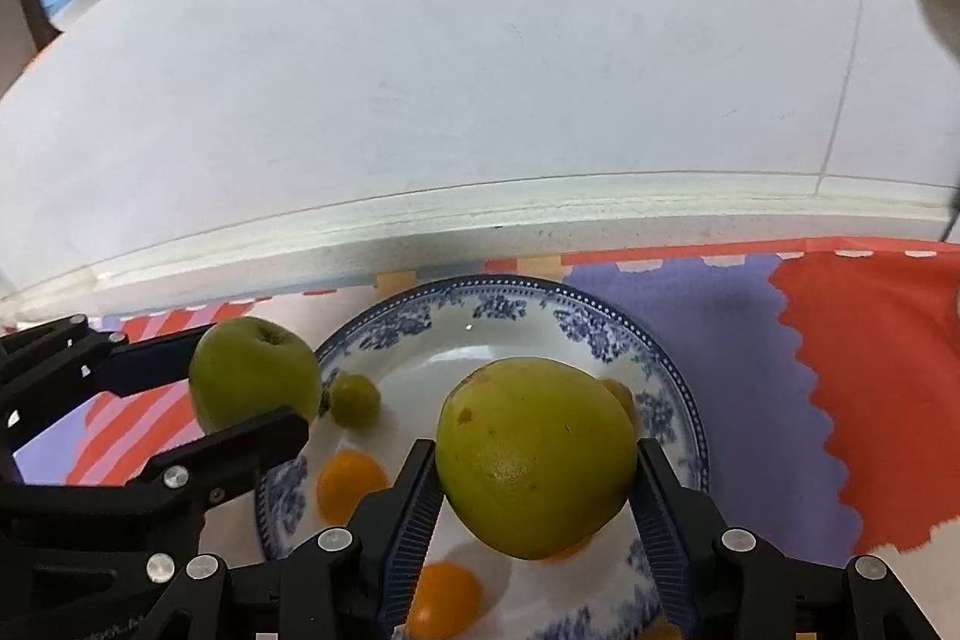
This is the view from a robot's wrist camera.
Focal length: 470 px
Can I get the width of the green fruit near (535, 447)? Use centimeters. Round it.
Approximately 5 centimeters.
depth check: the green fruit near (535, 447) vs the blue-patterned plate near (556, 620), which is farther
The blue-patterned plate.
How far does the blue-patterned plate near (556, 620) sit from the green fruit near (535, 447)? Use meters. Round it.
Approximately 0.11 meters.
